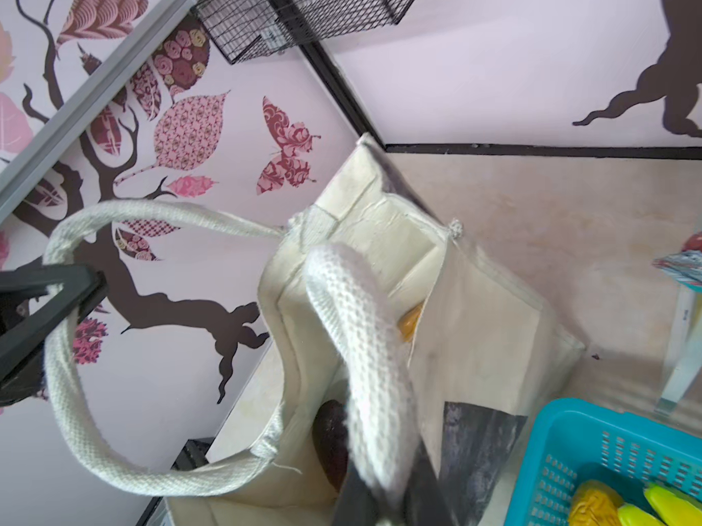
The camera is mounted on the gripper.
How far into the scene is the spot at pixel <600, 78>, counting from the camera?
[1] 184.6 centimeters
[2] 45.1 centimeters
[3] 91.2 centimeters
2
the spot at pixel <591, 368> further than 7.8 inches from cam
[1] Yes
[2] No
1
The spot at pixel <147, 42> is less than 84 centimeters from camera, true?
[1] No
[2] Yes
2
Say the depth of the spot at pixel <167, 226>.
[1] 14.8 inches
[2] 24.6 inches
2
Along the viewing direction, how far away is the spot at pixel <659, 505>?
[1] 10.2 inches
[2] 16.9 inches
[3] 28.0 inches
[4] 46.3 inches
1
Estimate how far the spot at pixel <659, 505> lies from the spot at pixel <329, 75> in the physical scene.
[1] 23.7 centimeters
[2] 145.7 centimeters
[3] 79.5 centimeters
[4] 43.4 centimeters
3
